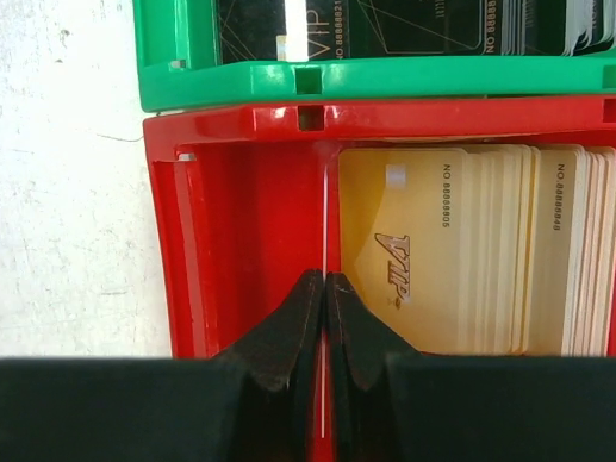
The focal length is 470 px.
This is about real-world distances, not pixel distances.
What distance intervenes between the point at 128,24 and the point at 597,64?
0.563 feet

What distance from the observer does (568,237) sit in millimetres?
168

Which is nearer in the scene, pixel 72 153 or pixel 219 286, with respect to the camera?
pixel 219 286

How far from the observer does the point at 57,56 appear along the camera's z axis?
0.629 ft

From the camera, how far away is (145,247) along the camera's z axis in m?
0.210

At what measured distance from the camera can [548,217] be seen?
172 mm

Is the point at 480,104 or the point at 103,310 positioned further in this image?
the point at 103,310

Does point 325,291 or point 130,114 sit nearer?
point 325,291

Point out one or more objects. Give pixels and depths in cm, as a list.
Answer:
- red bin (240, 204): 20.0 cm
- edge-on credit card (325, 216): 20.9 cm

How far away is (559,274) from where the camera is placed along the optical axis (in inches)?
6.77

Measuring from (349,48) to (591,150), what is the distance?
0.103 m

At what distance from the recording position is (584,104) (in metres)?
0.131

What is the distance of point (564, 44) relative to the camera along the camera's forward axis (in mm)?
153

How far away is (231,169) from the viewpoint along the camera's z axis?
18.9 centimetres

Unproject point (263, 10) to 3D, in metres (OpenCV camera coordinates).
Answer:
(-0.018, -0.091, 0.191)

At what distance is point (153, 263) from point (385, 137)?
0.128 metres

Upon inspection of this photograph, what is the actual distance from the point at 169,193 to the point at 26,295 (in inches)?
3.75

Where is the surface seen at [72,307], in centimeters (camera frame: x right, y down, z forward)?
(-10.5, 3.4, 21.3)
